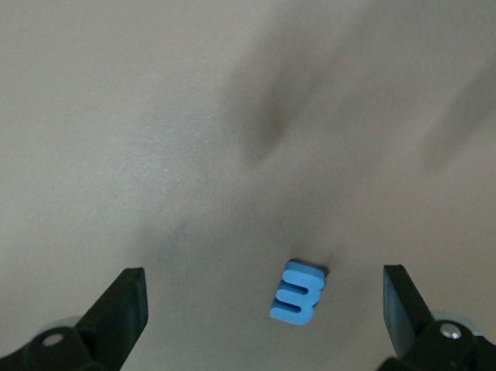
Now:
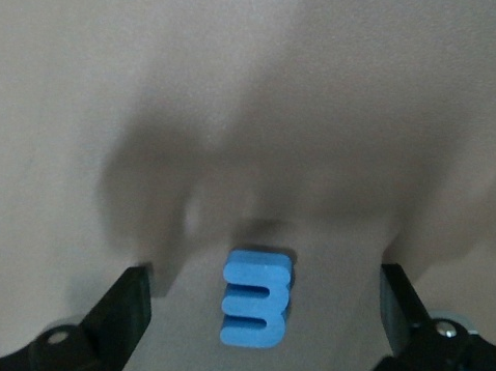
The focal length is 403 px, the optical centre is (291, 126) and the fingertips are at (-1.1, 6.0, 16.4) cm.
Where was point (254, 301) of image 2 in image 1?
[297, 295]
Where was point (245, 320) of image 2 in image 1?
[288, 306]
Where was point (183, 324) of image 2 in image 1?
[246, 301]
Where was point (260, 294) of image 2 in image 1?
[302, 292]
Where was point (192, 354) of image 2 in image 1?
[250, 320]
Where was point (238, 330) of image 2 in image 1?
[282, 310]
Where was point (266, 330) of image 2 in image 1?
[300, 313]
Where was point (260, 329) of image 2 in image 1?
[297, 312]
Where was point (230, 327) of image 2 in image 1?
[278, 308]
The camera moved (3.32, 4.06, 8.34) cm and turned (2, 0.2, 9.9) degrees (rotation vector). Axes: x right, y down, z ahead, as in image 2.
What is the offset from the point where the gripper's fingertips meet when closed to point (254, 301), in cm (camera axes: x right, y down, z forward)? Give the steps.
In image 1: (297, 295)
Lens distortion: small
Without the rotation = (297, 295) rotated by (-2, -0.2, -9.9) degrees = (326, 308)
Disparity in x = 326 − 254 = 72 px
Pixels from centre = 326 − 291 = 35 px
Depth = (focal length × move right − pixels from centre × move ahead) / disparity = (403 × 3.32 − 35 × 8.34) / 72 = (1337.96 − 291.9) / 72 = 1046.06 / 72 = 14.5 cm
Right of the camera = (x − centre x) × depth / focal length = (254 − 291) × 14.5 / 403 = -1.3 cm
Down from the camera = (y − centre y) × depth / focal length = (301 − 126) × 14.5 / 403 = 6.3 cm
From the fingertips = (right, down, depth) − fingertips = (-1.3, 6.3, 14.5) − (-1.1, 6.0, 16.4) = (-0.2, 0.3, -1.9) cm
Between the fingers? yes
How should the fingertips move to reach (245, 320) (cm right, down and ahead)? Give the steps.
In image 1: (288, 306)
Lens distortion: small
Without the rotation = (288, 306) rotated by (-2, -0.2, -9.9) degrees = (319, 321)
Disparity in x = 319 − 245 = 74 px
Pixels from centre = 319 − 291 = 28 px
Depth = (focal length × move right − pixels from centre × move ahead) / disparity = (403 × 3.32 − 28 × 8.34) / 74 = (1337.96 − 233.52) / 74 = 1104.44 / 74 = 14.9 cm
Right of the camera = (x − centre x) × depth / focal length = (245 − 291) × 14.9 / 403 = -1.7 cm
Down from the camera = (y − centre y) × depth / focal length = (320 − 126) × 14.9 / 403 = 7.2 cm
From the fingertips = (right, down, depth) − fingertips = (-1.7, 7.2, 14.9) − (-1.1, 6.0, 16.4) = (-0.6, 1.2, -1.5) cm
Between the fingers? maybe
